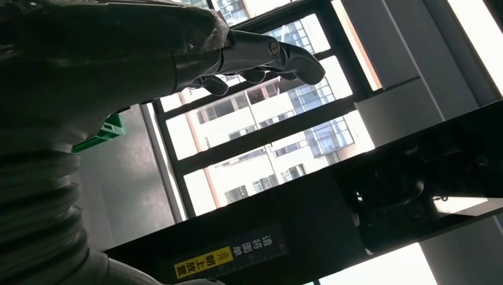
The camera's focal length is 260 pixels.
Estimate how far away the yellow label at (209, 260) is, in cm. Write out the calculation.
True size ≈ 8.2 cm
Endpoints: (176, 272), (231, 253)
Apparent size = sqrt((231 - 176)^2 + (272 - 253)^2) = 58 px
Depth = focal length * true size / apparent size = 260 * 8.2 / 58 = 36.8 cm
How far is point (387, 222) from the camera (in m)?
0.330
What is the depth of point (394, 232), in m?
0.327
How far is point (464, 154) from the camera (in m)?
0.336
